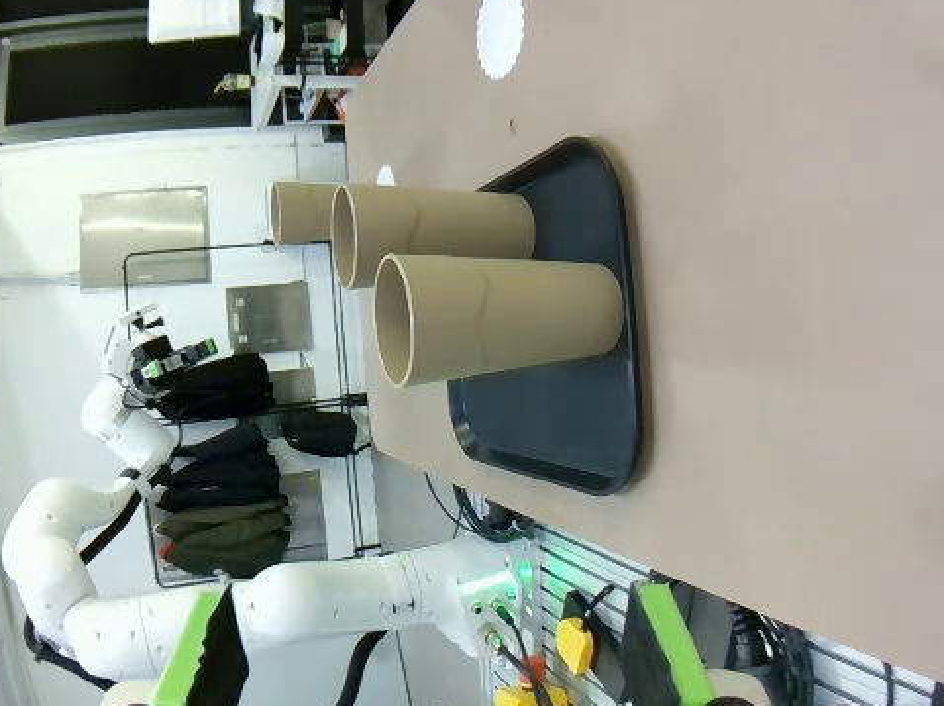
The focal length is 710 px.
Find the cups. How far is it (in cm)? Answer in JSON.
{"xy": [499, 322], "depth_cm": 44.1}
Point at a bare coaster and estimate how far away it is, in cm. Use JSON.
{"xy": [503, 30], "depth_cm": 58.8}
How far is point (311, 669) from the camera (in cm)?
426.6
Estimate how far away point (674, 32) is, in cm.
38.1
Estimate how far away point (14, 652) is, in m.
3.572
